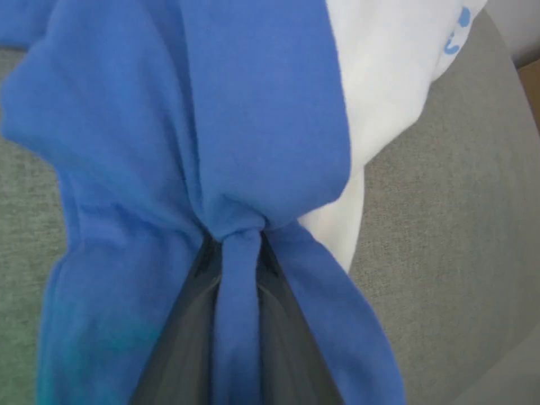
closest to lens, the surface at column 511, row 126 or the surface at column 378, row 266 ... surface at column 378, row 266
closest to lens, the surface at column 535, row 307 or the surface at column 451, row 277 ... surface at column 451, row 277
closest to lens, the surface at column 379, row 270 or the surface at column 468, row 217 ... surface at column 379, row 270
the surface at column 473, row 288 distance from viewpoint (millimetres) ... 211
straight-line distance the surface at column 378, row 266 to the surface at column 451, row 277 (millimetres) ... 74
